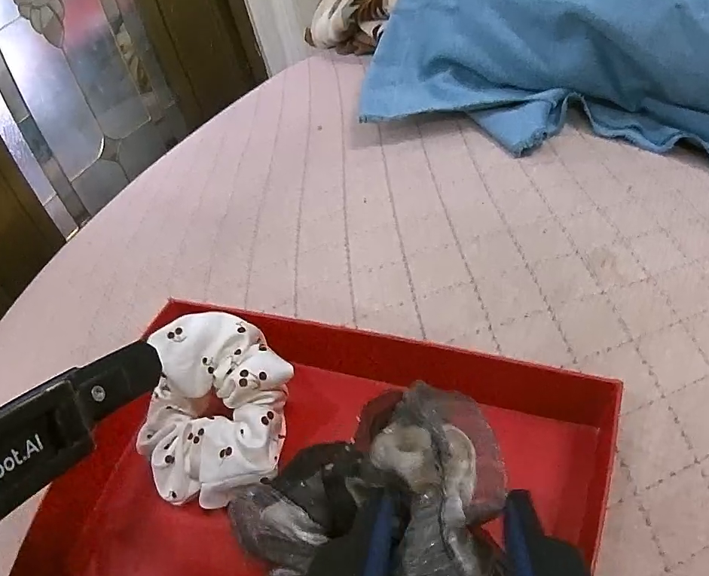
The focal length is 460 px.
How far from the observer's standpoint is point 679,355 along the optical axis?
0.608 ft

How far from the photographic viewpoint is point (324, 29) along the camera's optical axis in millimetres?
645

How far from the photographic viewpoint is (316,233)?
12.92 inches

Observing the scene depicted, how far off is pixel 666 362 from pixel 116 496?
0.29 metres

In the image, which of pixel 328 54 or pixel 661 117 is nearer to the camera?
pixel 661 117

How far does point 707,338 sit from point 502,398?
0.395ft

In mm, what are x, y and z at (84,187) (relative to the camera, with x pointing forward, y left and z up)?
(814, 552, 226)

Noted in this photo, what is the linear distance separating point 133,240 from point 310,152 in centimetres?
19.2

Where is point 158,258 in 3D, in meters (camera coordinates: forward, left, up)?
(0.377, 0.170, 0.031)

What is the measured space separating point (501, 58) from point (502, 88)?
31mm

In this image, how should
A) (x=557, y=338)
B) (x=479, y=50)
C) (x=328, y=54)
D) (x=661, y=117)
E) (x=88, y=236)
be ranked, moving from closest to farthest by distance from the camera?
1. (x=557, y=338)
2. (x=661, y=117)
3. (x=479, y=50)
4. (x=88, y=236)
5. (x=328, y=54)

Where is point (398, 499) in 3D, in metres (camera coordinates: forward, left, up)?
(0.106, -0.010, -0.052)

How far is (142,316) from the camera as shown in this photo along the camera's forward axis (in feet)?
1.06

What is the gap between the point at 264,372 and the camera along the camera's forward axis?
194mm

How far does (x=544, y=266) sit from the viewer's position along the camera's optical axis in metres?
0.25

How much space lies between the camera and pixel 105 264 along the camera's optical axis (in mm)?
412

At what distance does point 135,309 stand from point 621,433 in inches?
13.10

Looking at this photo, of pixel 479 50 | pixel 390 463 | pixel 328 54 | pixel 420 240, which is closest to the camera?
pixel 390 463

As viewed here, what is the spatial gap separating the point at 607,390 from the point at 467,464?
0.270ft

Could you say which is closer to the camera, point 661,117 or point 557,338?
point 557,338

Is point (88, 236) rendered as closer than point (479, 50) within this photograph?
No

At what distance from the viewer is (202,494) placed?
173 millimetres

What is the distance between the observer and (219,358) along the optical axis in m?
0.20
